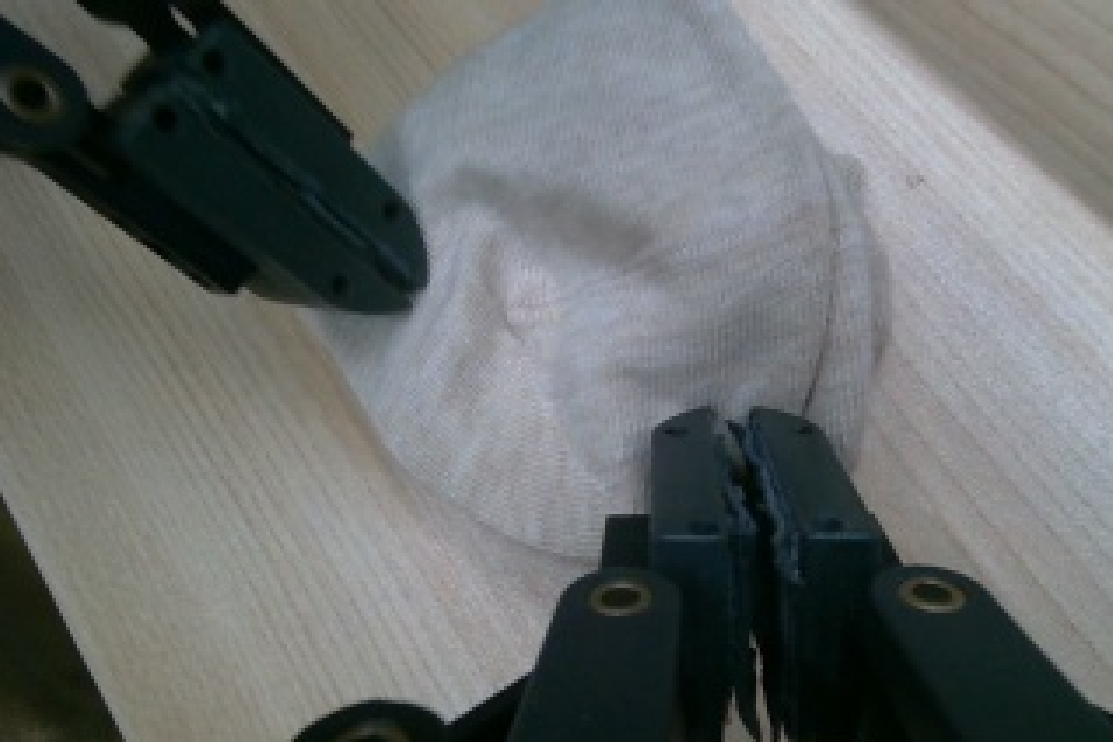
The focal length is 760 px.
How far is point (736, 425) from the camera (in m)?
0.092
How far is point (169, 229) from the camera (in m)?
0.090
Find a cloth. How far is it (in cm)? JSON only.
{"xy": [610, 166], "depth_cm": 9.2}
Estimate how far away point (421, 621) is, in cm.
12.0
